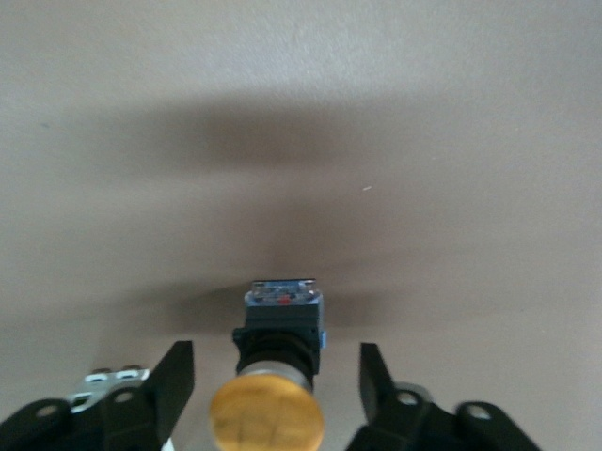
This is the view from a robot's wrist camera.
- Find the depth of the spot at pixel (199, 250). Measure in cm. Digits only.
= 18.0
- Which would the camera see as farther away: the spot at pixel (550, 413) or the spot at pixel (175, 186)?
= spot at pixel (550, 413)
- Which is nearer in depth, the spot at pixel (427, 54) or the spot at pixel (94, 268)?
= spot at pixel (427, 54)
